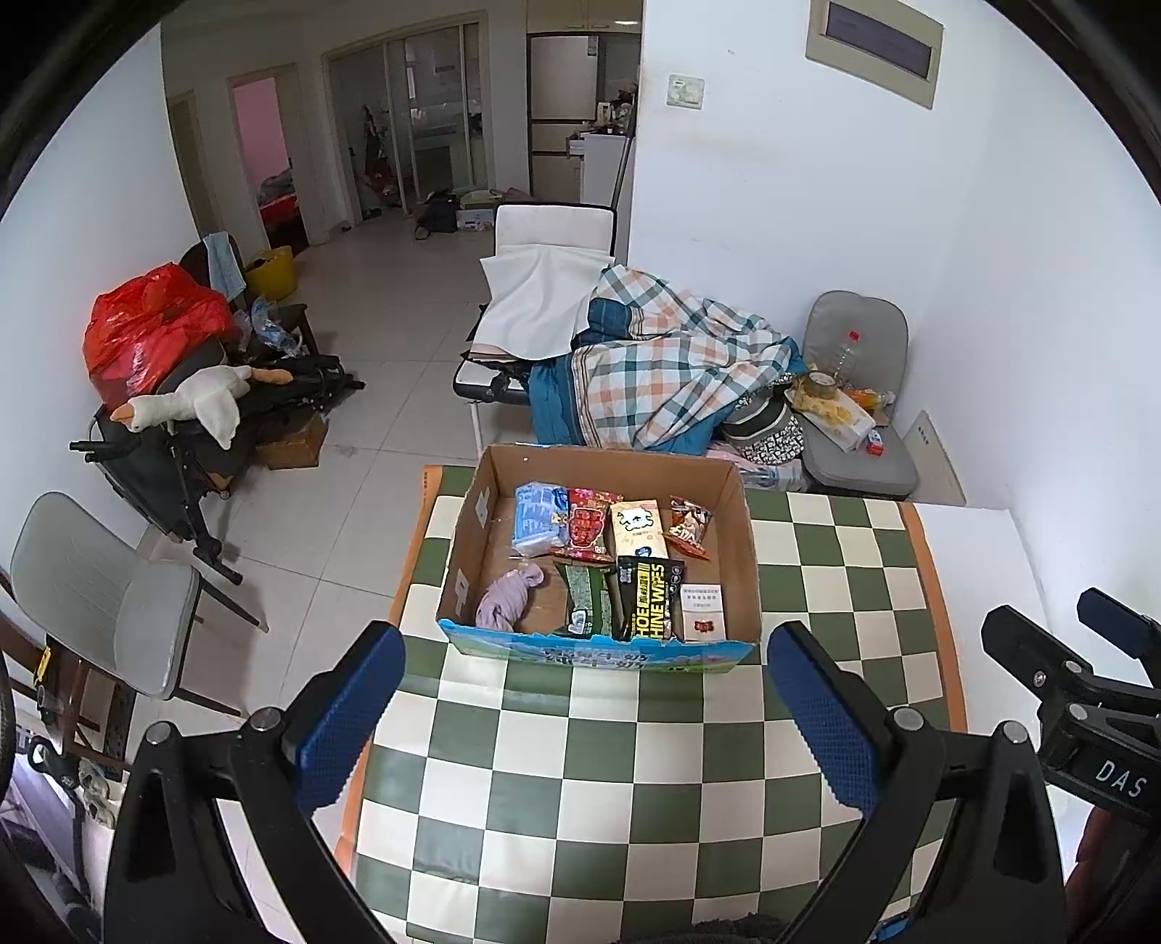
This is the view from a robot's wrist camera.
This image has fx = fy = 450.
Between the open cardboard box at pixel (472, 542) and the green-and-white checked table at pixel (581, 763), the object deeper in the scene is the open cardboard box.
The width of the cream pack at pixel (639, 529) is 63 mm.
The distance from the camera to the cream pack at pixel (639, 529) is 553 mm.
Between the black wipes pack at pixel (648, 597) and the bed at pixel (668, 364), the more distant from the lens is the bed.
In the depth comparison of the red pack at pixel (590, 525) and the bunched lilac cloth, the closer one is the bunched lilac cloth.
